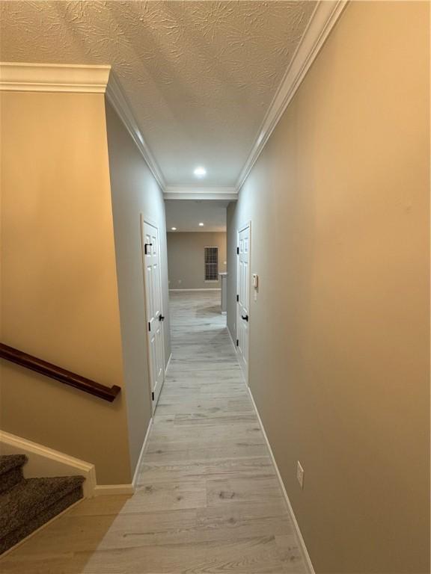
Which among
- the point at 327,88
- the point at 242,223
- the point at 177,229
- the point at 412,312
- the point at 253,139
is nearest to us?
the point at 412,312

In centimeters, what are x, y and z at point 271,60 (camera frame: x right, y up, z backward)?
(29, 116, -120)

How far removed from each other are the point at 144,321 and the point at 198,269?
8.16 meters

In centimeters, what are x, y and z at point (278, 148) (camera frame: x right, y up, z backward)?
(44, 97, -164)

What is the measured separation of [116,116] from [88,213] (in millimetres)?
691

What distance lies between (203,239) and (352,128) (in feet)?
31.1

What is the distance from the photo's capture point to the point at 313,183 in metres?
1.15

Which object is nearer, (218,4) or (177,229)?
(218,4)

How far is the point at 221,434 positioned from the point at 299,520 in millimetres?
948

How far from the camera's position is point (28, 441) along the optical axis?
1.58 metres

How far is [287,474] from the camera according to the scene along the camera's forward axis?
1.58m

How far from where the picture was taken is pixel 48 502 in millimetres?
1496

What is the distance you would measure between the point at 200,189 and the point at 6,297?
9.55 feet

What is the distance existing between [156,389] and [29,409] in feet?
4.35

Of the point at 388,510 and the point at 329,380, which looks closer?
the point at 388,510

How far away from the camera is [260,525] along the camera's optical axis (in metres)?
1.47

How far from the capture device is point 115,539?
141 cm

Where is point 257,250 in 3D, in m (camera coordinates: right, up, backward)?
(0.42, 0.37, -2.35)

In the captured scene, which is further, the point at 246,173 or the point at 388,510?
the point at 246,173

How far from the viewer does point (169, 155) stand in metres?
2.40

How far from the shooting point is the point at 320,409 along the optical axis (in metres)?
1.11

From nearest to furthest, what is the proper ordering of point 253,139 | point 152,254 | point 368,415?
point 368,415, point 253,139, point 152,254

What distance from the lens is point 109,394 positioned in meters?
1.50
